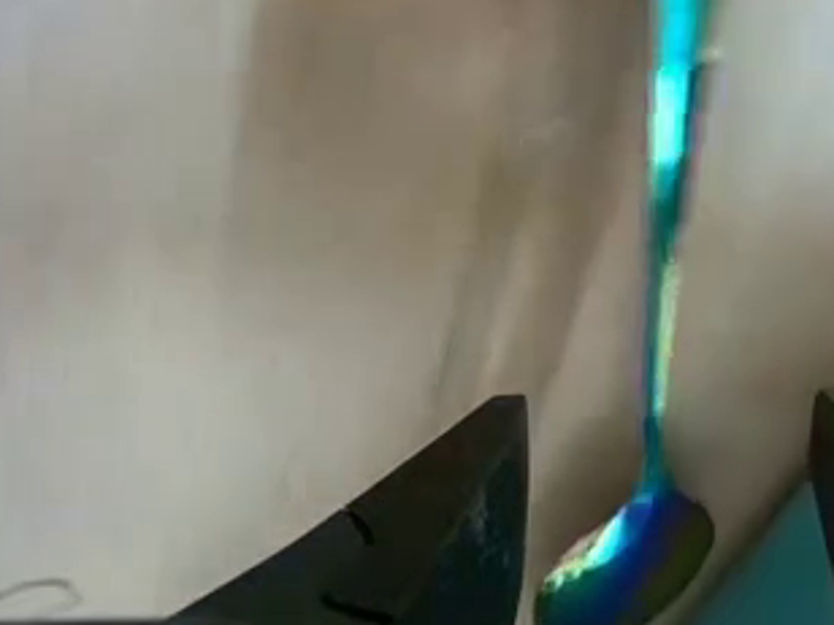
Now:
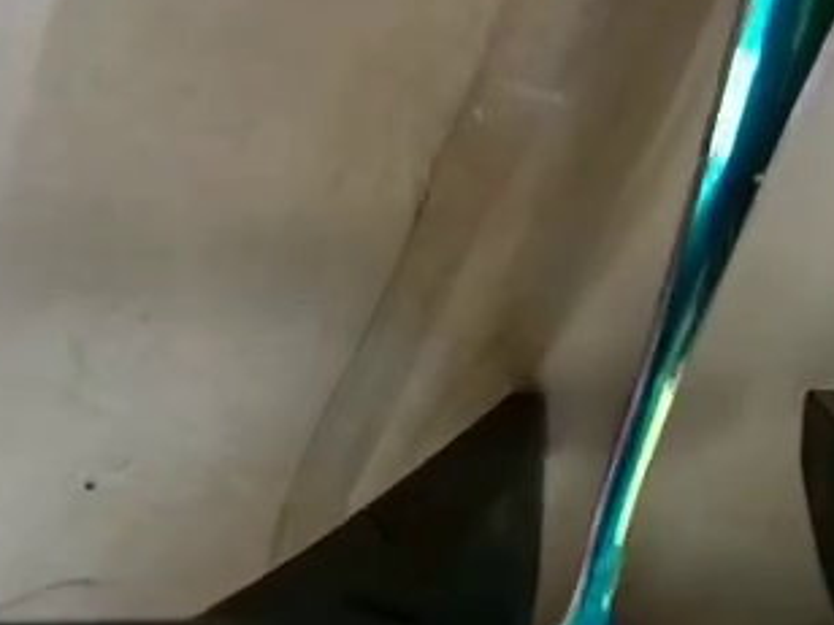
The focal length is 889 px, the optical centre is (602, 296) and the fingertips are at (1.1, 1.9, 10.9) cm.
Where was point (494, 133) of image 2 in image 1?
[518, 162]
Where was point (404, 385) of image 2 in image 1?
[496, 318]
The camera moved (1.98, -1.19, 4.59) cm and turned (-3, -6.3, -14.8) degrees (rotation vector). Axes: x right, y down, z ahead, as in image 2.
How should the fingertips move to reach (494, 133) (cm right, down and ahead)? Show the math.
Same point in image 1: (518, 162)
Lens distortion: small
Without the rotation = (518, 162) rotated by (3, 6.3, 14.8) degrees = (658, 110)
Disparity in x = 658 - 494 = 164 px
Pixels from centre = 658 - 602 = 56 px
Depth = (focal length * move right - pixels from centre * move ahead) / disparity = (889 * 1.98 - 56 * 4.59) / 164 = (1760.22 - 257.04) / 164 = 1503.18 / 164 = 9.2 cm
Right of the camera = (x - centre x) * depth / focal length = (494 - 602) * 9.2 / 889 = -1.1 cm
Down from the camera = (y - centre y) * depth / focal length = (133 - 296) * 9.2 / 889 = -1.7 cm
Offset = (right, down, depth) - fingertips = (-1.1, -1.7, 9.2) - (1.1, 1.9, 10.9) = (-2.2, -3.6, -1.7) cm
Between the fingers? no
